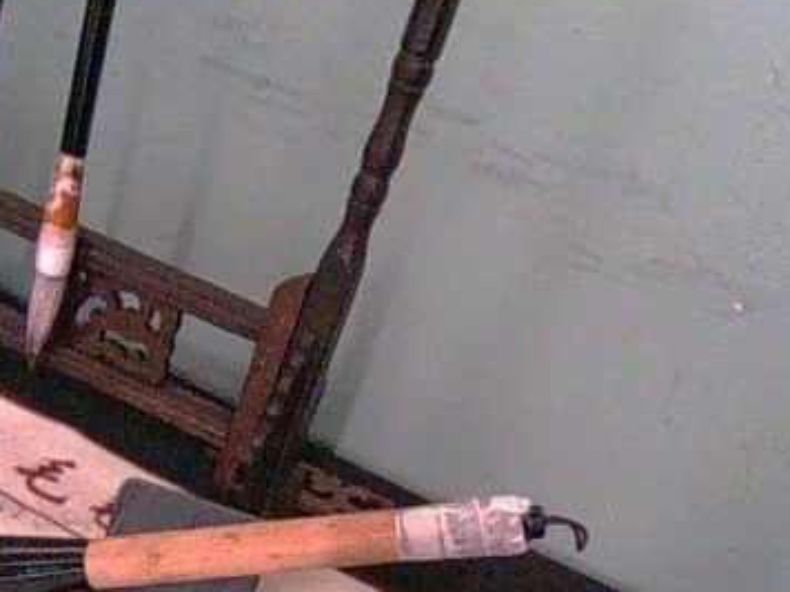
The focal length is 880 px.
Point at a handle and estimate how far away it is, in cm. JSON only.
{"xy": [475, 528], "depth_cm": 21.3}
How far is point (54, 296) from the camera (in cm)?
32.1
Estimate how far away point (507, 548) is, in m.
0.214
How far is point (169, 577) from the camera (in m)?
0.217
